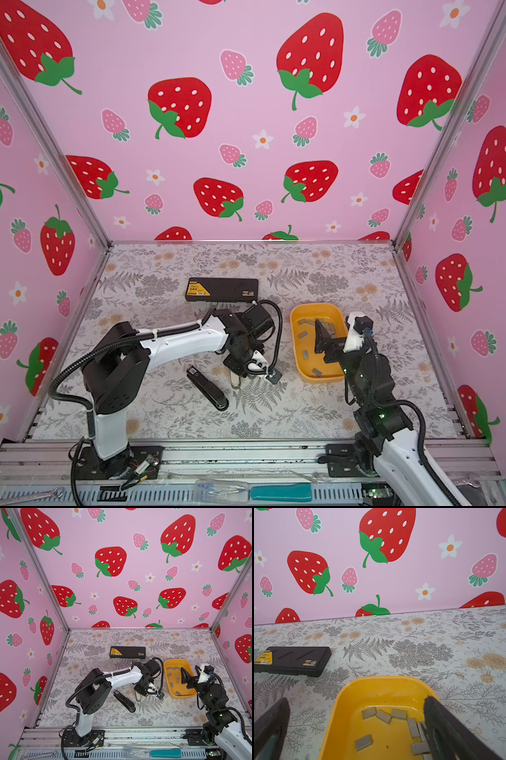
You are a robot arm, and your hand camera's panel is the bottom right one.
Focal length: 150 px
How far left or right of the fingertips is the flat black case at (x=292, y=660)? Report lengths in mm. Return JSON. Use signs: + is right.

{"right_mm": -185}

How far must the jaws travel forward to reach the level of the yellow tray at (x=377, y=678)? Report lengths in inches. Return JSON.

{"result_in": 5.7}

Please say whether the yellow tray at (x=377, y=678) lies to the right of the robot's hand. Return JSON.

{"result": true}

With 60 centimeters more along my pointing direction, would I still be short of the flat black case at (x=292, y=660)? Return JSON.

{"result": false}

